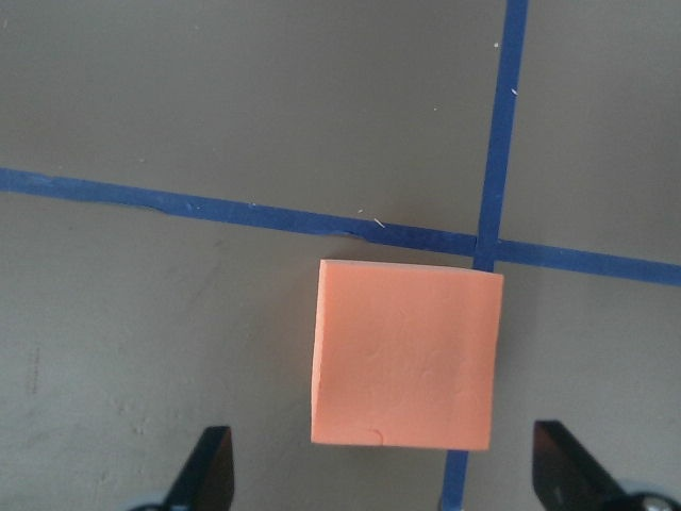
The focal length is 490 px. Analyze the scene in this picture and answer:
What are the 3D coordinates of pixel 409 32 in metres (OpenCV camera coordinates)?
(0.030, -0.100, 0.219)

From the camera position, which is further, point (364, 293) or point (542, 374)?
point (542, 374)

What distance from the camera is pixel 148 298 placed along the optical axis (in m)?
0.219

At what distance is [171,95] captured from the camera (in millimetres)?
217

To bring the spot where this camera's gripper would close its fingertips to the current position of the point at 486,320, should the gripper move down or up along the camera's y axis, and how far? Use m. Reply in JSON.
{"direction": "up", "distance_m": 0.036}

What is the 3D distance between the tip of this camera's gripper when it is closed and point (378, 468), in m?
0.075

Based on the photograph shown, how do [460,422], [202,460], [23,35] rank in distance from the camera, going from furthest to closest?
[23,35] > [460,422] > [202,460]

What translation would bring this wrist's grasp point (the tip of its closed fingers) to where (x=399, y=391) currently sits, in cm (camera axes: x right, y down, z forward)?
(0.7, -1.3, 0.6)

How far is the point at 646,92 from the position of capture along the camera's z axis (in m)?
0.224

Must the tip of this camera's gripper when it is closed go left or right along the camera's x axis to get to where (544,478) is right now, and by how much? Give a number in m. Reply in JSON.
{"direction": "right", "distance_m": 0.045}

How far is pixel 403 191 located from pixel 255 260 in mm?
73

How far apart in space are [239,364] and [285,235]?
6.1 cm

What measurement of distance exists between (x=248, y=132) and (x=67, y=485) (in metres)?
0.177

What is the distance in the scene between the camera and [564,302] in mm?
227

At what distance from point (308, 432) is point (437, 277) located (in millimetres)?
103

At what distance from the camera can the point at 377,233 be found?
22.2 centimetres

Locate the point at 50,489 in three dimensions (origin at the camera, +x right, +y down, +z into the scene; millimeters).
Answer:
(-130, 103, 219)

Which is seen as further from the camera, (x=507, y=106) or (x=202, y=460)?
(x=507, y=106)

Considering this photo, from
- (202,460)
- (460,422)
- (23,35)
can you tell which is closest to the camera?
(202,460)

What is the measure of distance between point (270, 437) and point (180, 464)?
4.2 centimetres

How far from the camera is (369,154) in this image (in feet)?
0.724

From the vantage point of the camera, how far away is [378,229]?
0.222 meters

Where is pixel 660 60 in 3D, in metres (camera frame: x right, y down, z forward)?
(0.145, -0.090, 0.224)

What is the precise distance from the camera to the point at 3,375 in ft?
0.712

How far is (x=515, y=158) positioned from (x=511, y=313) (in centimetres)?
7.1

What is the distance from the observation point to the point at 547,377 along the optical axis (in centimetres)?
22.7

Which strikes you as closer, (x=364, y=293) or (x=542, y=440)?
(x=542, y=440)
